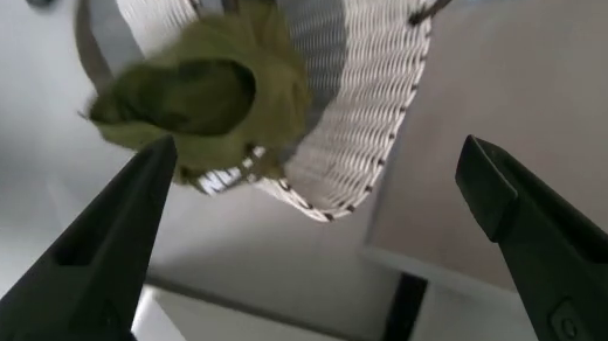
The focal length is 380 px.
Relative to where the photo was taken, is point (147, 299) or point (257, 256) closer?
point (147, 299)

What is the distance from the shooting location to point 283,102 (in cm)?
26.6

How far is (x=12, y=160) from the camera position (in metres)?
0.58

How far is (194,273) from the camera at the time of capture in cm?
78.9

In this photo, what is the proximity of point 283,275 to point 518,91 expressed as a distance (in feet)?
2.40

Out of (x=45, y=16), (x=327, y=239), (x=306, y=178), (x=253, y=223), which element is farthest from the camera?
(x=327, y=239)

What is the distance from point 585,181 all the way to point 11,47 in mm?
1070

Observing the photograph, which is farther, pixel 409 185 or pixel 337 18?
pixel 409 185

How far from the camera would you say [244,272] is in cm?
86.6

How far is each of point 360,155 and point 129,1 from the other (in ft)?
0.94

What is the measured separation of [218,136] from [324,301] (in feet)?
2.77

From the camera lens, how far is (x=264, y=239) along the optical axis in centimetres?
88.9

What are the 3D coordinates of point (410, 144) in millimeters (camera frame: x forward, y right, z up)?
(1086, 301, 76)

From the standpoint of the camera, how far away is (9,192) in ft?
1.92

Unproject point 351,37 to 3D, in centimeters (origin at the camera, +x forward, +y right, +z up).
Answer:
(53.4, 6.6, 18.8)

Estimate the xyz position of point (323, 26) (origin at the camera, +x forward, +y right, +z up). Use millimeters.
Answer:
(573, 29, 221)

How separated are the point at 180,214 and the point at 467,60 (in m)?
0.87

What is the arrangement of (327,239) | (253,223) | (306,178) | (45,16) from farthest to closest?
(327,239), (253,223), (45,16), (306,178)

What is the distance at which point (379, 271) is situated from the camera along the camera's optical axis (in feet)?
3.77

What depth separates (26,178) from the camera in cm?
59.6

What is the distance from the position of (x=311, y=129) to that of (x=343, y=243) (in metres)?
0.58

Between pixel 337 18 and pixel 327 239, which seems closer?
pixel 337 18

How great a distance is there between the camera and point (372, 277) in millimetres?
1134
